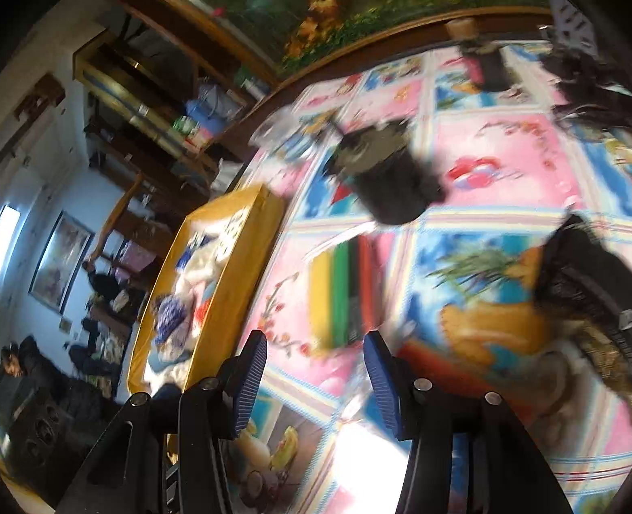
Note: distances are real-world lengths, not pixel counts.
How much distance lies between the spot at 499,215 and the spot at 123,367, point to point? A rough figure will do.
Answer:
497 centimetres.
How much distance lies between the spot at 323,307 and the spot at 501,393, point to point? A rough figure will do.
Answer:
13 centimetres.
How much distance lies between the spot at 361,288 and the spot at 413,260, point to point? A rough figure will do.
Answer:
4 centimetres.
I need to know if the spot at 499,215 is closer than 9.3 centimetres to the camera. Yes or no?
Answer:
No.
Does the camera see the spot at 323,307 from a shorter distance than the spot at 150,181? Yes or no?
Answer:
Yes.
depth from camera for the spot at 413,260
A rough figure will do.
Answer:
17 centimetres.
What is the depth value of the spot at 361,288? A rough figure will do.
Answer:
16 centimetres.
